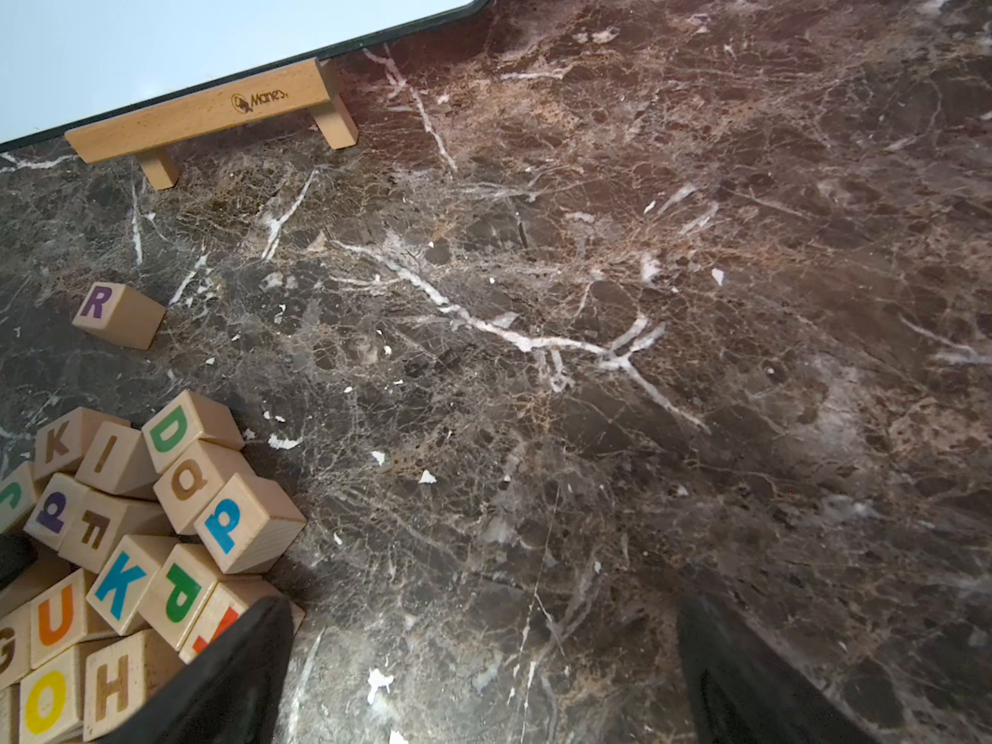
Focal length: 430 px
Give the lateral move that would center the gripper on the whiteboard located at <20, 53>. Report lengths in mm. Format: JSON Positive means right.

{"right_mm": -291}

Tell the distance of the fingers tips to the block located at <248, 524>. Report lengths in mm. Format: JSON

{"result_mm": 138}

How much should the hand move in the plane normal to the approach direction to point right at the wooden easel located at <300, 86>, in mm? Format: JSON Count right and down as positive.

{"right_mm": -106, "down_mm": -112}

Checking: how far is the wooden easel located at <300, 86> from my camera right now, in mm? Format: JSON

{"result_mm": 254}

In the wrist camera, up or down from the end effector centerline, how far is the whiteboard located at <20, 53>, in mm? Format: JSON Count down as positive.

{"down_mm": -131}

Distance of the whiteboard located at <20, 53> from the lens, in mm? Format: JSON

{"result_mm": 274}

